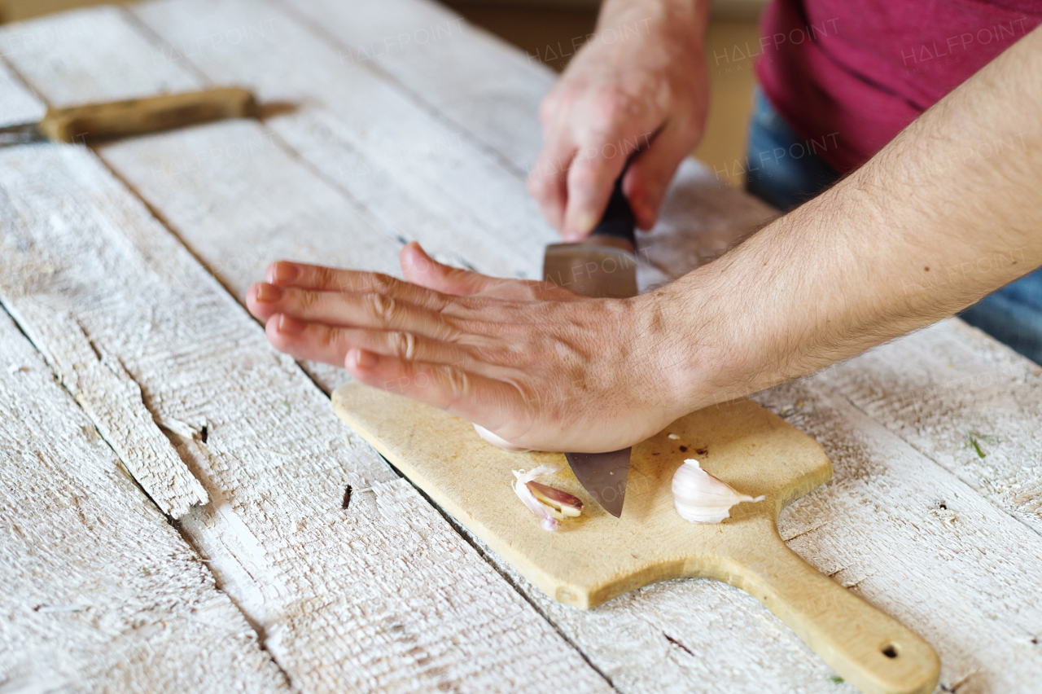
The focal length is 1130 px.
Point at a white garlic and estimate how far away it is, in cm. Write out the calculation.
Position in the image: (703, 494)
Edges: (673, 482), (762, 500)
Span in the image = √((762 - 673)² + (500 - 482)²) = 91 px
True span ≈ 3.4 cm
Distance = focal length × true span / span in the image = 1130 × 3.4 / 91 = 42.2 cm
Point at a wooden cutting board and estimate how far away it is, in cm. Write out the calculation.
Position in the image: (654, 523)
Edges: (337, 410), (937, 656)
Span in the image = √((937 - 337)² + (656 - 410)²) = 648 px
True span ≈ 24.1 cm
Distance = focal length × true span / span in the image = 1130 × 24.1 / 648 = 42.0 cm
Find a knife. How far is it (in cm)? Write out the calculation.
Position in the image: (615, 283)
Edges: (612, 514), (624, 170)
Span in the image = √((624 - 612)² + (514 - 170)²) = 344 px
True span ≈ 16.5 cm
Distance = focal length × true span / span in the image = 1130 × 16.5 / 344 = 54.2 cm
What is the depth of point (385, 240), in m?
0.601
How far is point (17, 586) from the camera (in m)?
0.389
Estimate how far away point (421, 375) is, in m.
0.419
